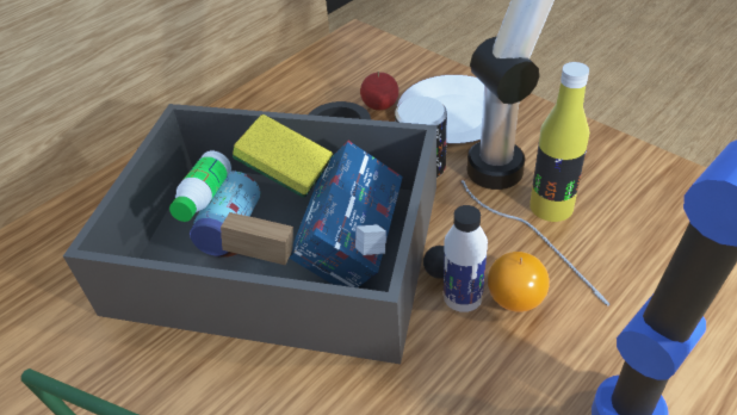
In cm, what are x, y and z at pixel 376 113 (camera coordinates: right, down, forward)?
(1.3, -15.9, 112.7)

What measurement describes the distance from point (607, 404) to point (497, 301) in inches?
6.64

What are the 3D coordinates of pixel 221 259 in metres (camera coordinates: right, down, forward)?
(-0.203, 0.071, 0.916)

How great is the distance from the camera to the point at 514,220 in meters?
0.936

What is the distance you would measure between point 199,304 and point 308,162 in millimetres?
232

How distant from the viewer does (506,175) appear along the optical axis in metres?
0.957

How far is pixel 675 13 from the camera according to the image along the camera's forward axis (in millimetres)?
2507

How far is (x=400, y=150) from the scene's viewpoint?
3.073 feet

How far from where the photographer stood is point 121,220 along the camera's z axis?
2.856 feet

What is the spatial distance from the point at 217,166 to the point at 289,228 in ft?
0.490

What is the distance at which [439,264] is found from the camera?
843 mm

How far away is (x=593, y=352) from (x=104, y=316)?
60.9cm

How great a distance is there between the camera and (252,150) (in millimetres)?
871

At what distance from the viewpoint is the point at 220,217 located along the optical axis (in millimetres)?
857

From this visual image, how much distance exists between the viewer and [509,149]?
37.35 inches

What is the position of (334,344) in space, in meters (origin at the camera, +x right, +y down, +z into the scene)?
(-0.040, 0.160, 0.788)

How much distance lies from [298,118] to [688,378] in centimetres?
58.2
